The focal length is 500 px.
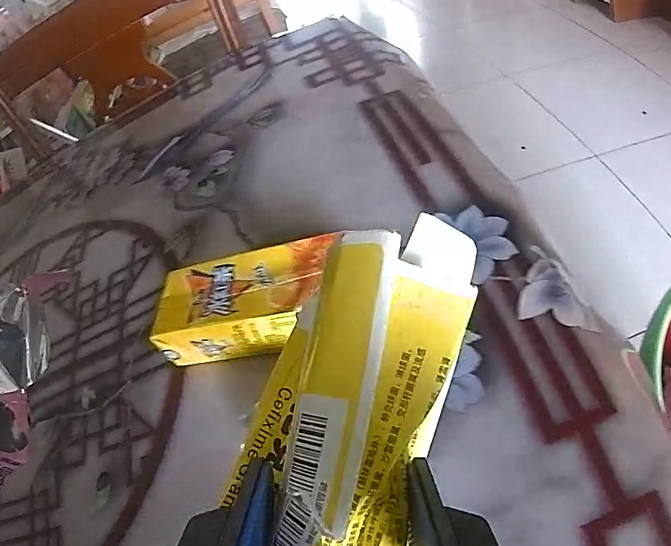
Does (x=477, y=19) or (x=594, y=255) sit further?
(x=477, y=19)

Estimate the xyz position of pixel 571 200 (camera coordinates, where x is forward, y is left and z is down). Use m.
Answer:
(1.285, -0.654, -0.221)

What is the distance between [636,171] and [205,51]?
1673mm

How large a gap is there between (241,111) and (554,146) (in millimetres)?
1236

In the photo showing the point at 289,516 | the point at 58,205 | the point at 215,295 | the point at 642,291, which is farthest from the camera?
the point at 642,291

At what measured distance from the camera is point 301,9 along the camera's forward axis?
9.724ft

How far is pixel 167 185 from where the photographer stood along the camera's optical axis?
47.6 cm

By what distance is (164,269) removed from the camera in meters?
0.390

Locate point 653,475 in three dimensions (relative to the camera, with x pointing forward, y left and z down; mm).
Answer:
(186, -150, 89)

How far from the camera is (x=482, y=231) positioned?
31.2 centimetres

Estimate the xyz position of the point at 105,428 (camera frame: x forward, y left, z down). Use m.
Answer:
(0.306, 0.159, 0.102)

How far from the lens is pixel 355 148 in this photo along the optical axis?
0.412 m

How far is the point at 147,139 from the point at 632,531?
60.4cm

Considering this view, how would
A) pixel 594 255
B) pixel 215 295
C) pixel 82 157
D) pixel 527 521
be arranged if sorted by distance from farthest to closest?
pixel 594 255, pixel 82 157, pixel 215 295, pixel 527 521

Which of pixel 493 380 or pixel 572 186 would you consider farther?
pixel 572 186

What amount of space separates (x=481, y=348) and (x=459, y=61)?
1989 mm

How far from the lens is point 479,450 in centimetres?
22.4

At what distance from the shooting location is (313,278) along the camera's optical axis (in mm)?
277

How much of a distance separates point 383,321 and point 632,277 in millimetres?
1210

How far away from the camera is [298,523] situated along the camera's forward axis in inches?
3.58

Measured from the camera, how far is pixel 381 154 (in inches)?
15.58

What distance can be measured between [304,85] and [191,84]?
20.9cm

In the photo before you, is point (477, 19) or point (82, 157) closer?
point (82, 157)
